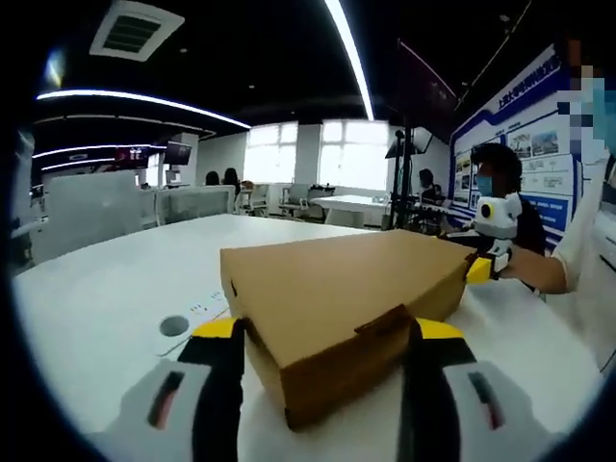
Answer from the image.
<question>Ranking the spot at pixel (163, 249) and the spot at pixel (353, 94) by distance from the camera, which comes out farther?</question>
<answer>The farther one is the spot at pixel (353, 94).</answer>
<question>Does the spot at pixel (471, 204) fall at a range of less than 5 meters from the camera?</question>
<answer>Yep</answer>
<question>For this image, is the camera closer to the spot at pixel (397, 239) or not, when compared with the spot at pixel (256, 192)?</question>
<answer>Yep</answer>
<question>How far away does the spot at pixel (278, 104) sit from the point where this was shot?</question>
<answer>The camera is 3.80 meters from the spot at pixel (278, 104).</answer>
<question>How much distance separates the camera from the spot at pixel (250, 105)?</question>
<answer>Around 3.67 meters.</answer>
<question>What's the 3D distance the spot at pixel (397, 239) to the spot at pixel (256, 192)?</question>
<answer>Close to 4.34 meters.</answer>
